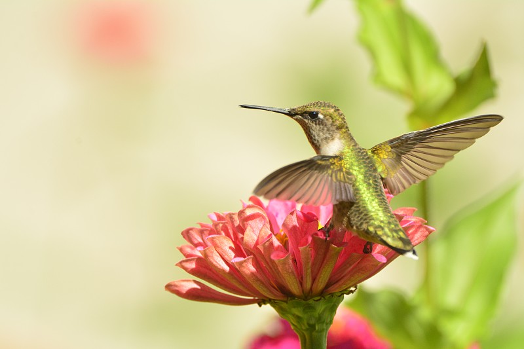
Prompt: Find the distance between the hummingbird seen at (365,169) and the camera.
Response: 300 mm.

